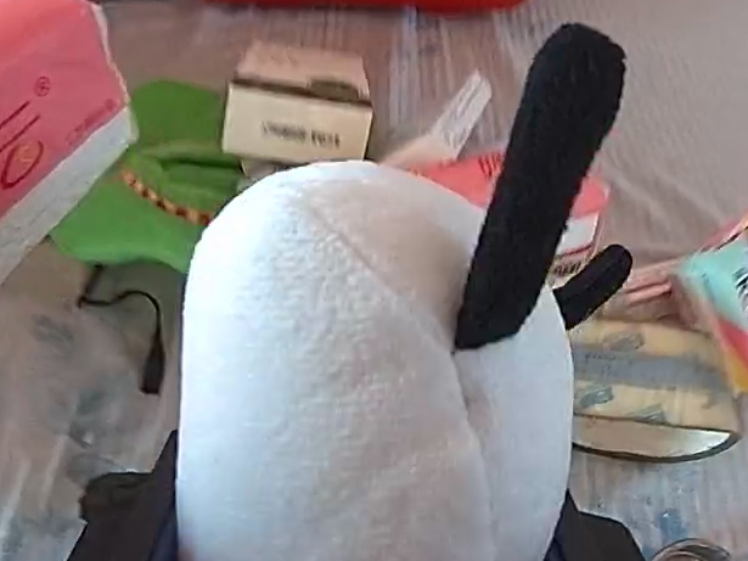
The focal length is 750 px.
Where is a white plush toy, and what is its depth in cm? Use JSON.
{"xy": [374, 335], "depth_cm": 7.8}
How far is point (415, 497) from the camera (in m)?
0.078
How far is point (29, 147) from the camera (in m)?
0.143
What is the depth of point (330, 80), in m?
0.417
